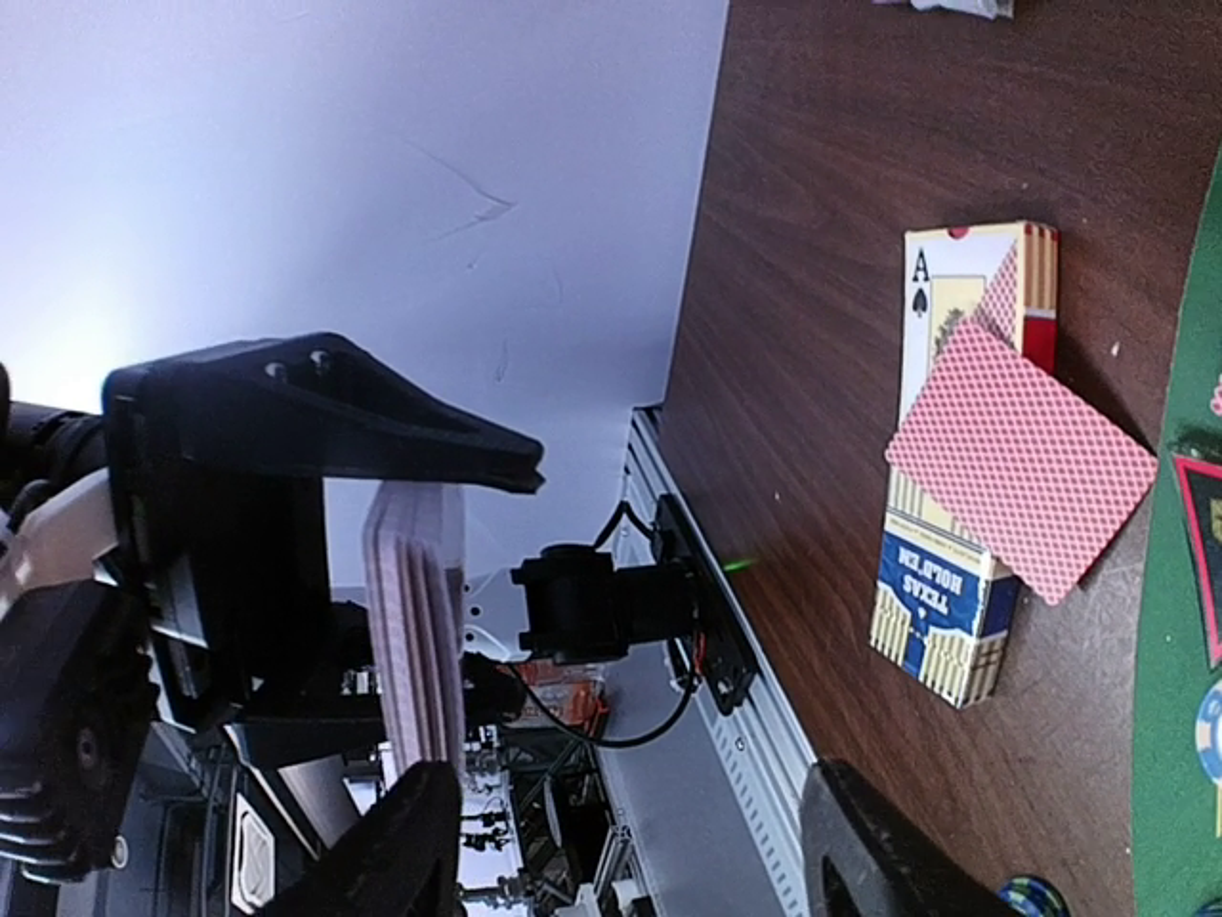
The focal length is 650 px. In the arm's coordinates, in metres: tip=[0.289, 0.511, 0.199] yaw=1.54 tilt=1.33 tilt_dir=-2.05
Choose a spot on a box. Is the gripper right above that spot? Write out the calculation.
Box: pixel (944, 600)
Going straight down, the gripper lands at: (1194, 626)
Error right in the picture ≈ -0.101 m
Error up in the picture ≈ -0.002 m
Picture right, in the arm's axes = (cos(yaw), sin(yaw)) = (cos(1.54), sin(1.54)) = (0.031, 1.000)
Picture up, in the arm's axes = (-sin(yaw), cos(yaw)) = (-1.000, 0.031)
Move = error right × picture right + error up × picture up = -0.101 × (0.031, 1.000) + (-0.002) × (-1.000, 0.031) = (-0.001, -0.101) m
Goal = tip + move = (0.289, 0.511) + (-0.001, -0.101) = (0.288, 0.410) m
Length of the move = √((-0.001)² + (-0.101)²) = 0.101 m
Lined up (within 0.02 m)? 0.101 ≥ 0.02, so no
